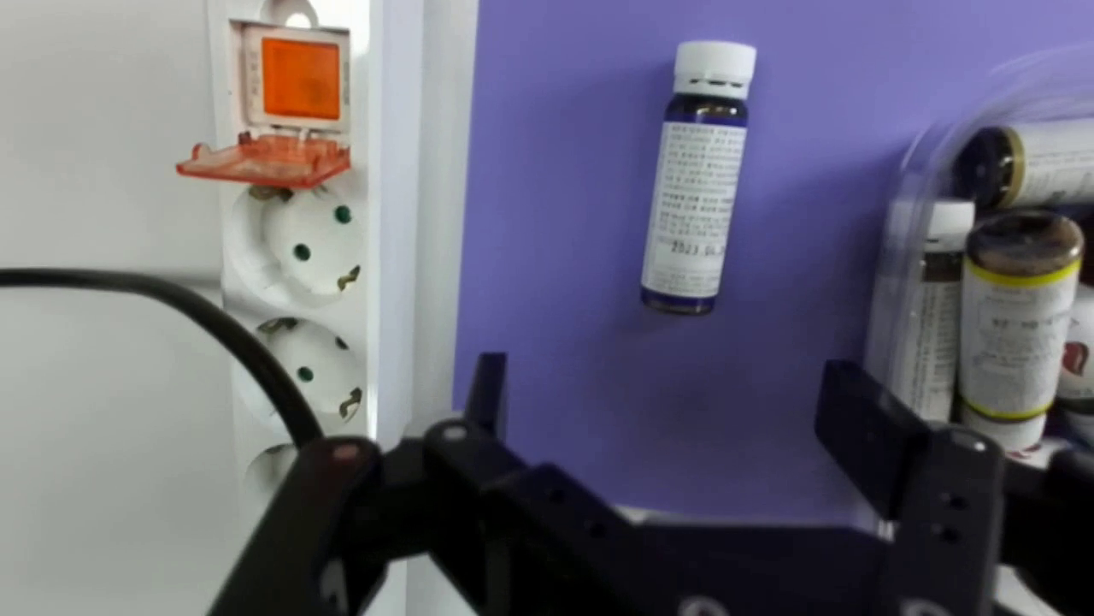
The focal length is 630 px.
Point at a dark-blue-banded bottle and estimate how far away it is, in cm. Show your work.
Pixel: (708, 112)
Edges: (678, 313), (716, 41)
Apparent span = √((716 − 678)² + (313 − 41)²) = 275 px
True span ≈ 7.7 cm
Depth = focal length × true span / apparent span = 630 × 7.7 / 275 = 17.6 cm
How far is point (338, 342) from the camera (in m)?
0.203
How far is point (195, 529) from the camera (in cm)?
25.8
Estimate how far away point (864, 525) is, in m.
0.232
